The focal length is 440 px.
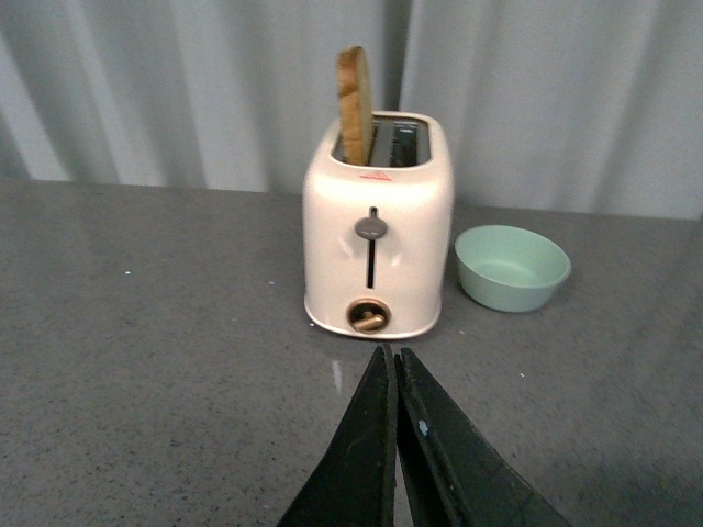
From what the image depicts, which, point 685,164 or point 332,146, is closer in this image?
point 332,146

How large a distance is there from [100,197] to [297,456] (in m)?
0.564

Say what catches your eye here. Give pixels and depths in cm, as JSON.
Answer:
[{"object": "bread slice", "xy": [354, 104], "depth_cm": 36.6}]

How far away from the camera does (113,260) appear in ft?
1.748

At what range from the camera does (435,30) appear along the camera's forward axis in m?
0.521

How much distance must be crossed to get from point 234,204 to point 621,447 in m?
0.558

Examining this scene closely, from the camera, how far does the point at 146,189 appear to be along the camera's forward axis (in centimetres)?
70.6

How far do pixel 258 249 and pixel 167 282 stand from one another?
0.116 m

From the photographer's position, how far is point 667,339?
16.91 inches

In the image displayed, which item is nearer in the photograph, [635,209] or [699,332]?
[699,332]

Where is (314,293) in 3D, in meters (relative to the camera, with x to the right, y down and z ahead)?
(-0.033, 0.022, 0.397)

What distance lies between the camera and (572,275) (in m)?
0.521

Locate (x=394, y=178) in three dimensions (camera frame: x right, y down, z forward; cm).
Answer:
(3.4, -7.0, 33.8)

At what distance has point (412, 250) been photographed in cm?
34.8

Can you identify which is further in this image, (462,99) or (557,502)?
(462,99)

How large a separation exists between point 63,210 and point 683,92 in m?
0.862

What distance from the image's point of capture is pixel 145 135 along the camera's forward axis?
65.8cm

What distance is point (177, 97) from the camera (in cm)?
62.5
